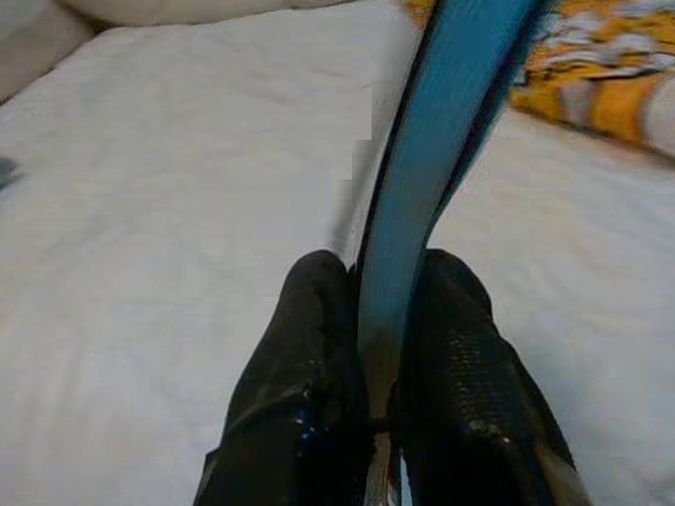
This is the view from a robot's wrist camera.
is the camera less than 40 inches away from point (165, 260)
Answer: yes
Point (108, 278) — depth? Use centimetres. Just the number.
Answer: 41.0
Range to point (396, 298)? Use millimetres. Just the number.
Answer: 71
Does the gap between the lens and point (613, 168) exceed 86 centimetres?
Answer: no
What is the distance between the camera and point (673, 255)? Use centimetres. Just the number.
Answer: 38.5
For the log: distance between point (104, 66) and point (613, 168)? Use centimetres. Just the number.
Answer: 83.1
